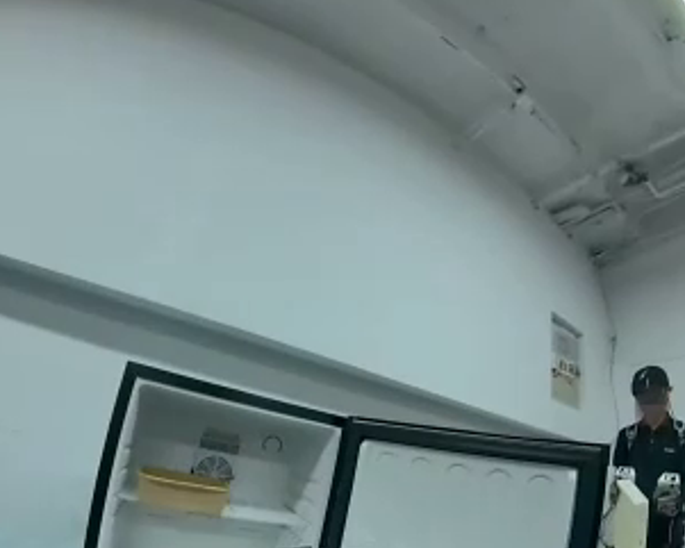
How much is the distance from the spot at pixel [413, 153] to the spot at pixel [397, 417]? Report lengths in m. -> about 1.32 m
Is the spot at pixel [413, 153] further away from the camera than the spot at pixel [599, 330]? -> no
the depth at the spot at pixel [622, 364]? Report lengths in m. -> about 2.21 m
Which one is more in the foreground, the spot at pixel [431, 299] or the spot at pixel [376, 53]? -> the spot at pixel [431, 299]
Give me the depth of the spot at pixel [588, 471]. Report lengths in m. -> about 0.35 m
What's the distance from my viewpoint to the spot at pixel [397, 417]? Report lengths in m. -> about 1.31 m
